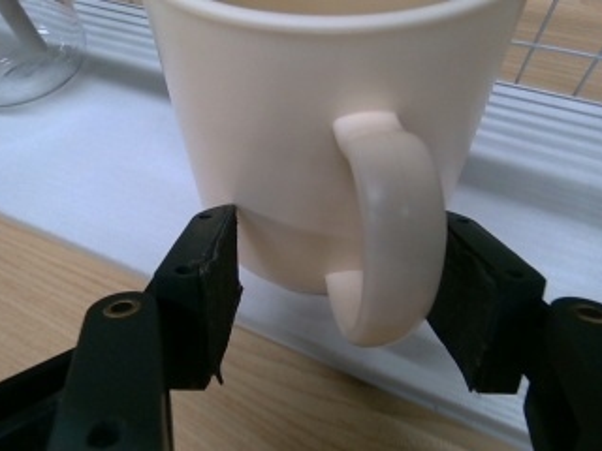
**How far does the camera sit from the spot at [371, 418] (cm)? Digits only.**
12.6

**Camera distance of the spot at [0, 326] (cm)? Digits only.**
14.7

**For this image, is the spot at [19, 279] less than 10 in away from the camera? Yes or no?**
Yes.

